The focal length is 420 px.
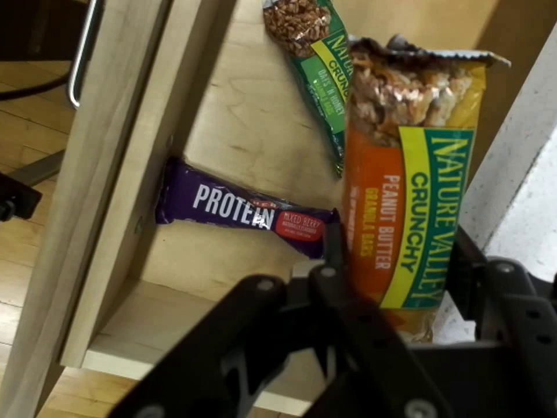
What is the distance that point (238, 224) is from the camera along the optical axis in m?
0.30

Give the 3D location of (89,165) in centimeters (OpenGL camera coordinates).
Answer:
(-8.7, 2.0, -20.4)

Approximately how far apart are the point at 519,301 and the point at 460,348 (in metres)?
0.02

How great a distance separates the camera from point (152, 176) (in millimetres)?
259

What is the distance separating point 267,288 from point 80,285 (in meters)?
0.16

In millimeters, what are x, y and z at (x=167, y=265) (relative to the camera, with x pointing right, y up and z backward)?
(-87, -44, -343)

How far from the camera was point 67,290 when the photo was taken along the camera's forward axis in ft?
0.74

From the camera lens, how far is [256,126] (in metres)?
0.31

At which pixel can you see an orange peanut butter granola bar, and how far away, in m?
[386,204], 0.133 m

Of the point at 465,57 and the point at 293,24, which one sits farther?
the point at 293,24

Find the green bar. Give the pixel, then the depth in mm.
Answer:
(319, 76), 275 mm

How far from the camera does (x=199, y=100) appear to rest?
0.991 feet

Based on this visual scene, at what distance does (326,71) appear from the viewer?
0.28m

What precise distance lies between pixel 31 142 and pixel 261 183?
86.9 centimetres

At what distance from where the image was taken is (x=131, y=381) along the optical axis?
1221 millimetres

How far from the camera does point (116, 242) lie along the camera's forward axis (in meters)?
0.24

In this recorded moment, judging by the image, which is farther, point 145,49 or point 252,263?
point 252,263

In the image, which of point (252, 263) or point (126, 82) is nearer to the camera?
point (126, 82)

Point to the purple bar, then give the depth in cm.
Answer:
[230, 204], 30.4 cm

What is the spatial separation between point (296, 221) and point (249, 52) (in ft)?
0.40
